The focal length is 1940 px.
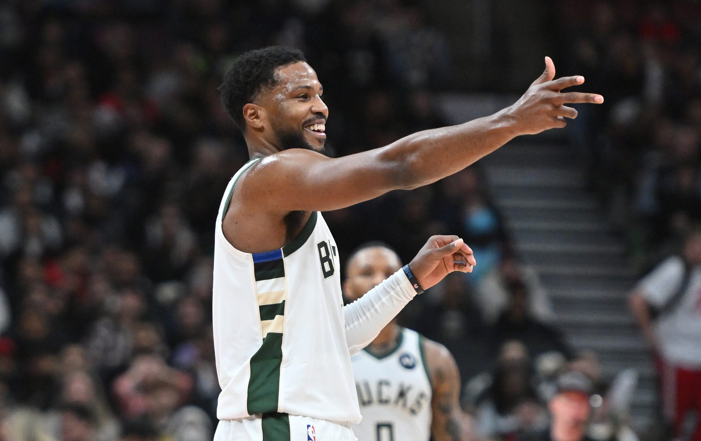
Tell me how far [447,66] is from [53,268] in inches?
449

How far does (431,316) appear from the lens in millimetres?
22312

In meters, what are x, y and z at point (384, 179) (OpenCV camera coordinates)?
(0.11, -0.14, 6.44)

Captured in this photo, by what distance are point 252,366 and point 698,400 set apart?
1443cm

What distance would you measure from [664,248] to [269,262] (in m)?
19.1

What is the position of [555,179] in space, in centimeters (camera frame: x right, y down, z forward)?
(325, -64, 3061)

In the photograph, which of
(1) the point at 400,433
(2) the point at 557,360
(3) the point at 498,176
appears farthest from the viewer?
(3) the point at 498,176

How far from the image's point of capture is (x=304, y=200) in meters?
6.70

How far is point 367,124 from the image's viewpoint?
86.5ft

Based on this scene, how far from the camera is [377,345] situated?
12.4 metres

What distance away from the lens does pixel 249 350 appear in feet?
23.6

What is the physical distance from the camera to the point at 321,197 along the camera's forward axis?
6586mm

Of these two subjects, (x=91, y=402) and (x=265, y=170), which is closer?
(x=265, y=170)

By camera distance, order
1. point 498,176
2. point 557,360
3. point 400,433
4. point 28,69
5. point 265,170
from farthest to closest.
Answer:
point 498,176 > point 28,69 > point 557,360 > point 400,433 > point 265,170

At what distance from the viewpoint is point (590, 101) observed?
20.5ft

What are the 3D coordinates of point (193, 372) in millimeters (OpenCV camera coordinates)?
(-1578, 1520, 19422)

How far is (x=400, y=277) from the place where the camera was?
340 inches

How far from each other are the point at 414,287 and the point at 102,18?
19.9 m

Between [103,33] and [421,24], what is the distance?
242 inches

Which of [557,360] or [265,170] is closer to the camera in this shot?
[265,170]

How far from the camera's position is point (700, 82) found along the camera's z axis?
29.3 metres

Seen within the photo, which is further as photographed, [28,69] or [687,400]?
[28,69]

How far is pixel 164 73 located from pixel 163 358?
24.9ft
